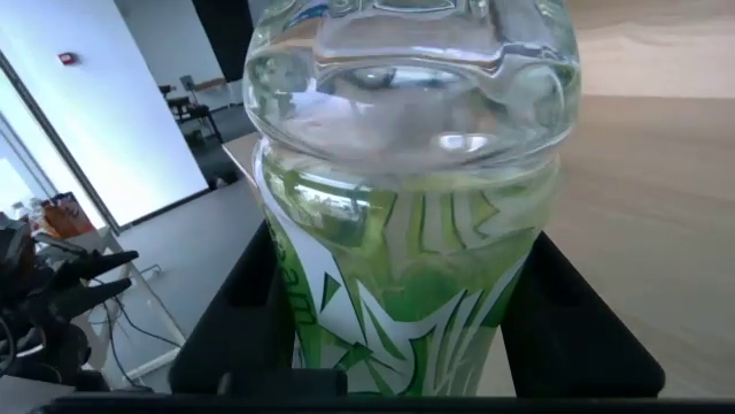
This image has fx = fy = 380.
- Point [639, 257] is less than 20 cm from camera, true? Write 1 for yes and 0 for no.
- 0
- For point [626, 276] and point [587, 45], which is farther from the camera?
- point [587, 45]
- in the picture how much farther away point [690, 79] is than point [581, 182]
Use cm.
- 8.2 cm
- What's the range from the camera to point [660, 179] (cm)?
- 35.7 cm
